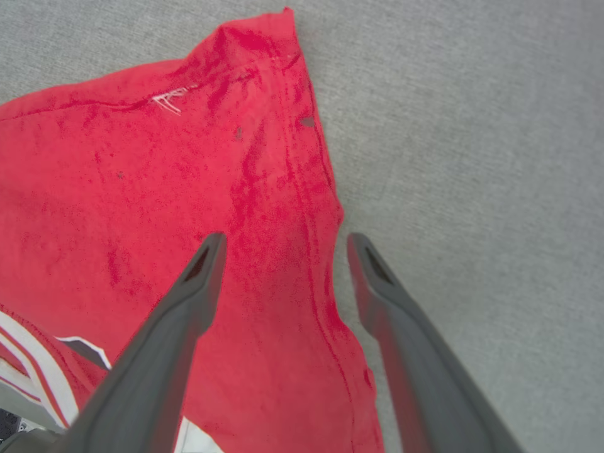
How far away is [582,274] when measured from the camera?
19.1 centimetres

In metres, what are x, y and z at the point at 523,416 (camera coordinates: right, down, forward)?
(0.142, 0.122, 0.201)

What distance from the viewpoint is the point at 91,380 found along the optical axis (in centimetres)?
17.4

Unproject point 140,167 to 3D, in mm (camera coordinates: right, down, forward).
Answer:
(-90, -33, 164)

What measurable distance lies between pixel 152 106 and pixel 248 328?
13.3 cm

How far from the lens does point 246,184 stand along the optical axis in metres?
0.17

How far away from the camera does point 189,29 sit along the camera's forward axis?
0.538ft

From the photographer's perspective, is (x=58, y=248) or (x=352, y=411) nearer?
(x=58, y=248)

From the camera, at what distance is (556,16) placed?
0.582ft

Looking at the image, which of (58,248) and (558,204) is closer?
(58,248)

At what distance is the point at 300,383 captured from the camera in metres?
0.17

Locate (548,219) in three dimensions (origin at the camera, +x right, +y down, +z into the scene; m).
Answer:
(0.143, -0.004, 0.185)

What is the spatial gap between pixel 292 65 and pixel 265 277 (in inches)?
4.52

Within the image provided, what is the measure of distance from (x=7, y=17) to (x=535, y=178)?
320 mm

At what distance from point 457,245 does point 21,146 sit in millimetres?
256

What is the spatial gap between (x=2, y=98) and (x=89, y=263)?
0.364ft

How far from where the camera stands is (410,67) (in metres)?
0.17

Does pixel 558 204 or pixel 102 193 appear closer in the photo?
pixel 102 193

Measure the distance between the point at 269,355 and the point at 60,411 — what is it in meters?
0.14

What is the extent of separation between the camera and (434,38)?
17.3 centimetres

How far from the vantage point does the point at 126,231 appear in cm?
16.5
